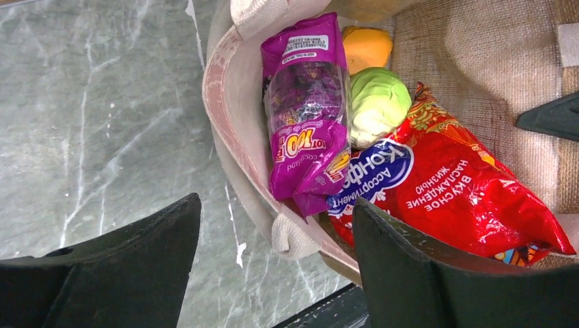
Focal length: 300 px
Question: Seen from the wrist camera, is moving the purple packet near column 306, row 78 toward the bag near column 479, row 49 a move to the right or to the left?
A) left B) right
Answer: B

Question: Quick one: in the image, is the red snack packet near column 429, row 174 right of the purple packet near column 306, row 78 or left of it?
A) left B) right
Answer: B

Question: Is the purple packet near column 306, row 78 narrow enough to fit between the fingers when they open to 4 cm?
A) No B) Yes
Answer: A

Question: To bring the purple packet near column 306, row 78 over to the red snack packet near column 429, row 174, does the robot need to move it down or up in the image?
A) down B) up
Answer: A

